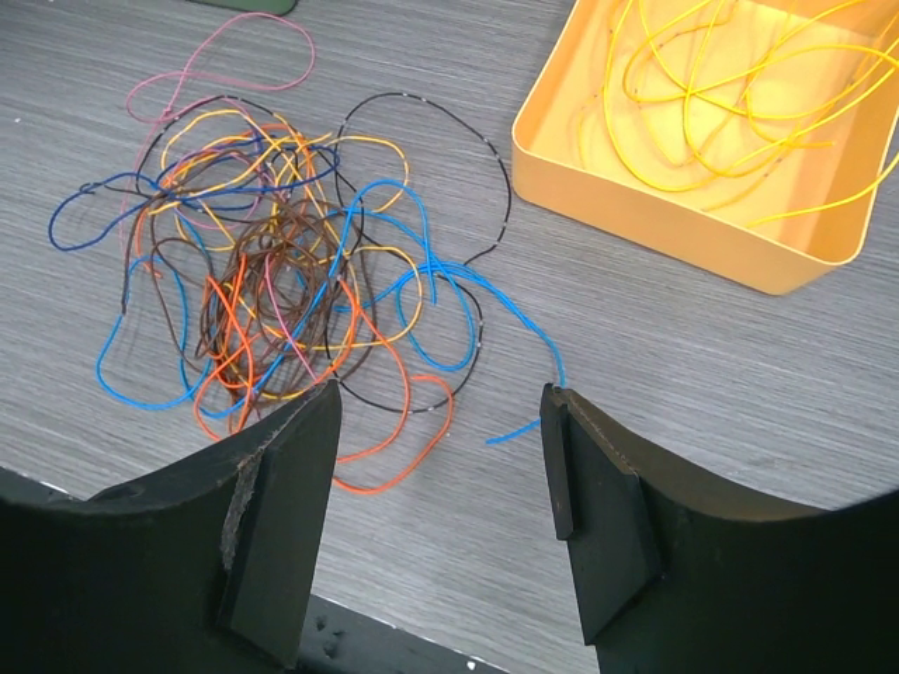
(1) How far are the tips of the gripper jaws from the yellow tray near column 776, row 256 (millimeters)? Digits only.
Solution: 217
